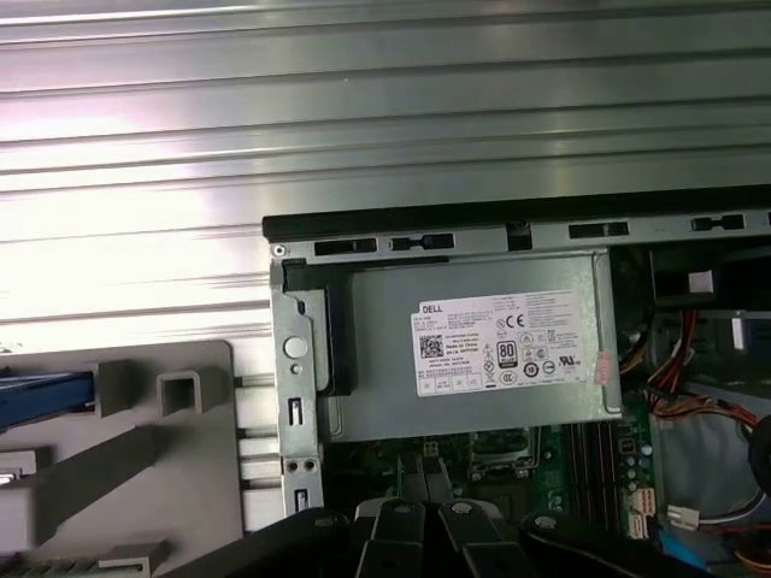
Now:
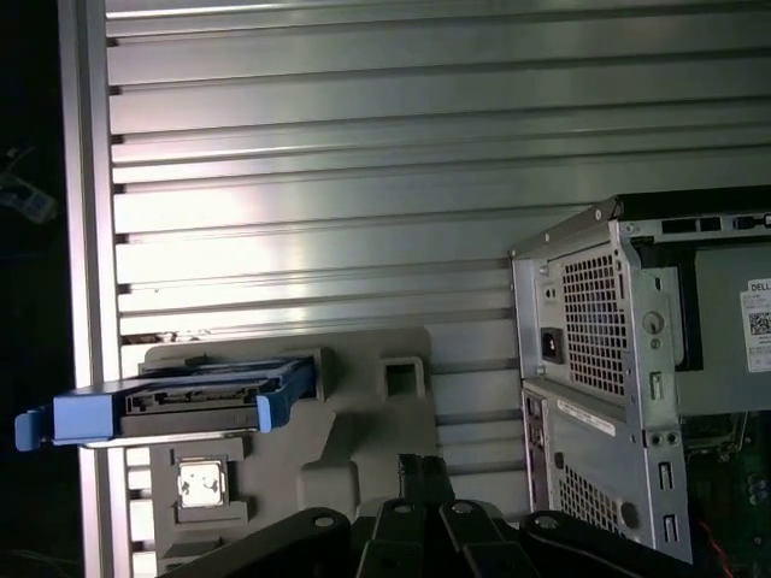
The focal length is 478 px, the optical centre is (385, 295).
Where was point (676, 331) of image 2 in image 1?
[320, 356]
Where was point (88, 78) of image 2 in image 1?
out of view
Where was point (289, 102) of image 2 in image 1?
[101, 116]
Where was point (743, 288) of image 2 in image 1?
[415, 310]
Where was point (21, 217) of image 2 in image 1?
out of view
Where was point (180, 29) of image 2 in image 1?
out of view
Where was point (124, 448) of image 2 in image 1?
out of view
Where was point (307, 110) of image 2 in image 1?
[119, 123]
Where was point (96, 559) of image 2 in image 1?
out of view
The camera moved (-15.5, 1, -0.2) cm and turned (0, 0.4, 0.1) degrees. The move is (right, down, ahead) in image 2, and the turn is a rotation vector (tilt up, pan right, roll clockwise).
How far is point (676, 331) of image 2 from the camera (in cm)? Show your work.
In image 1: (320, 356)
Lens distortion: small
Corrected for the turn = (320, 356) rotated by (0, -0.4, -0.1) degrees = (317, 356)
Shift in x = 317 − 676 = -359 px
Pixels from centre = 317 − 385 = -68 px
Depth = (focal length × move right − pixels from centre × move ahead) ÷ shift = (478 × (-15.5) − (-68) × (-0.2)) ÷ (-359) = (-7409 − 13.6) ÷ (-359) = -7422.6 ÷ (-359) = 20.7 cm
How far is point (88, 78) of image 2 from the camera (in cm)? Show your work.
In image 1: out of view, so can't triangulate
Depth ≈ 37.8 cm
